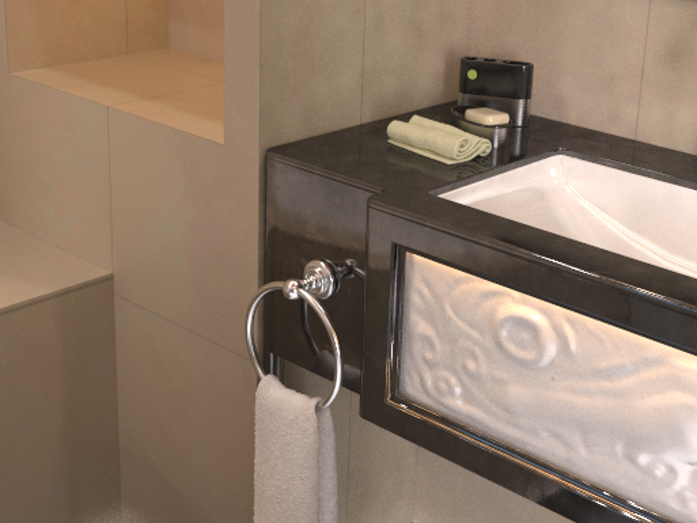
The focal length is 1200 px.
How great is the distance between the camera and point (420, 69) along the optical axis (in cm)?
204

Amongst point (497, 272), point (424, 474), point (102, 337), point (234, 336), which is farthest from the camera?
point (424, 474)

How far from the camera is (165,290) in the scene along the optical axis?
6.81 ft

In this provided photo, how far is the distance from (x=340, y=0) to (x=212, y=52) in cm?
62

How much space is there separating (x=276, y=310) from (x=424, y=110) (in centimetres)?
44

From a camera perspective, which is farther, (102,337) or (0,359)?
(102,337)

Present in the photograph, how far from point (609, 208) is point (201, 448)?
82 cm

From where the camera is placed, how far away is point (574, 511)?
1.51 metres

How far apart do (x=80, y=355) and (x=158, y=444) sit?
0.21 m

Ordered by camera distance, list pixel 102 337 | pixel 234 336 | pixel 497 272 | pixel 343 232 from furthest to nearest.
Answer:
pixel 102 337
pixel 234 336
pixel 343 232
pixel 497 272

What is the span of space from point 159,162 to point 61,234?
361 millimetres

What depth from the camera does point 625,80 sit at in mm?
1911

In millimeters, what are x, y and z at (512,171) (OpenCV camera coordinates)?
(247, -135, 1796)

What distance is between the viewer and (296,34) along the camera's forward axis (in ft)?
5.91

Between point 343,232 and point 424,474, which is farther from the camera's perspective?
point 424,474

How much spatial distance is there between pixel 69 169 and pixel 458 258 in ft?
3.05

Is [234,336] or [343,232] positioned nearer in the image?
[343,232]

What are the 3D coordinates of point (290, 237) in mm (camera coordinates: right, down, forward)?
(-87, -37, 1818)

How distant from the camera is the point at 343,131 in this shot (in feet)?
6.29

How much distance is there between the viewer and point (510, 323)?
153 cm

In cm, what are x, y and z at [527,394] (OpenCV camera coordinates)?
(23, 17, 154)

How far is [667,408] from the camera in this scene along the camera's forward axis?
1393mm

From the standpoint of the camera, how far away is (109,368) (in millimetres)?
2231
